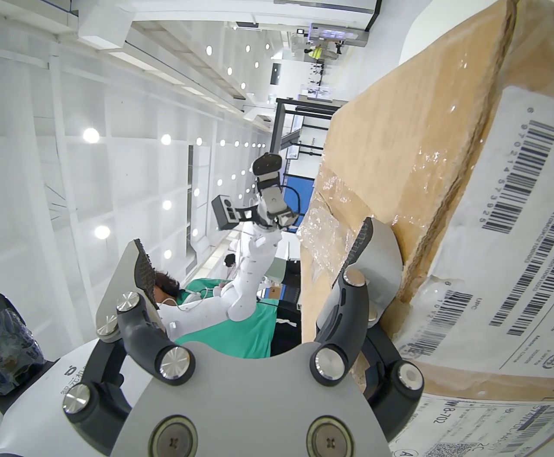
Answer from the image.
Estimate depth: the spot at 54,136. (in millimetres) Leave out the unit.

2604

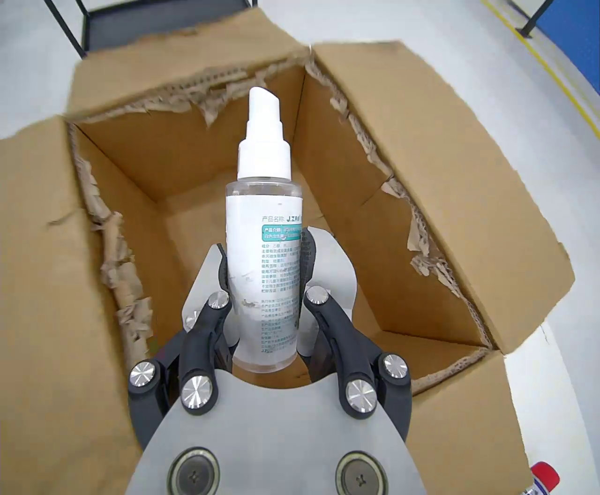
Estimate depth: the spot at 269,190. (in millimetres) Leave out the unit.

100

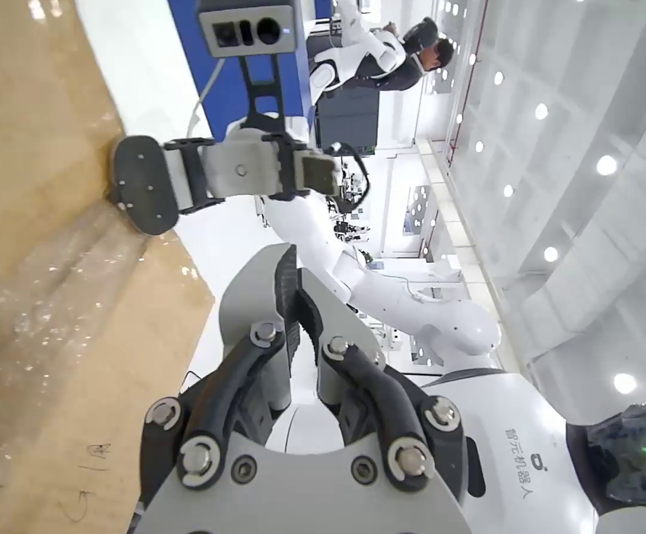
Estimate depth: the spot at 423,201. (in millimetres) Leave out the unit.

7735

